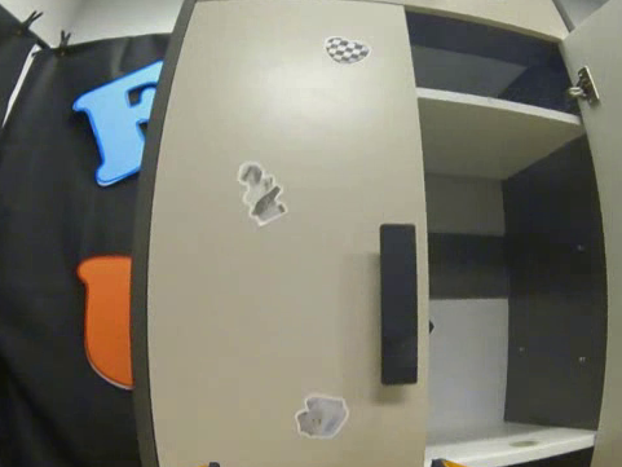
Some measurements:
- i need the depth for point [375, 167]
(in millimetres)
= 348
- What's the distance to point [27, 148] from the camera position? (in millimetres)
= 712
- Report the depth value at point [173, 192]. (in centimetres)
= 33.3
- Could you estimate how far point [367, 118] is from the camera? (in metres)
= 0.358
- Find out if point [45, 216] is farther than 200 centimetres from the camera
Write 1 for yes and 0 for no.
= 0
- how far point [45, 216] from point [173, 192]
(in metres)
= 0.557
